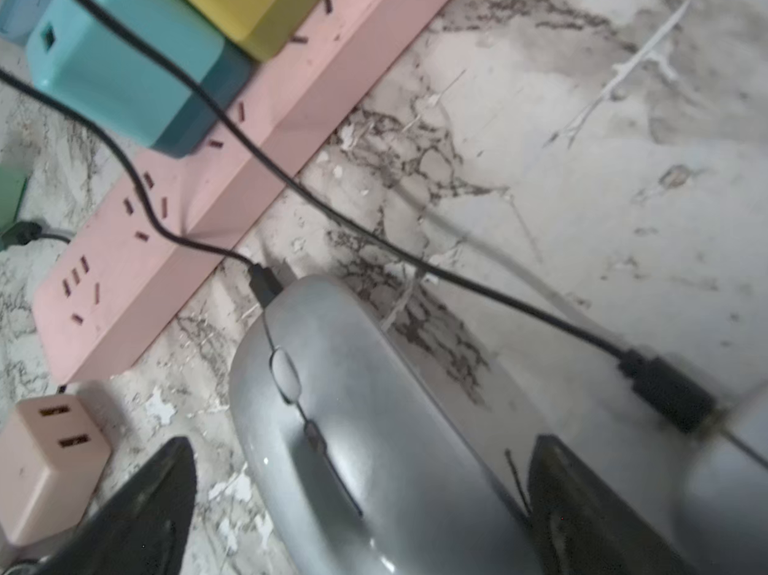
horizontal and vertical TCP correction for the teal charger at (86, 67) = left by 6.8 cm and up by 7.6 cm
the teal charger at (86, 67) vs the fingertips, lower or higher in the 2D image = higher
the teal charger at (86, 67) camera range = 10.5 cm
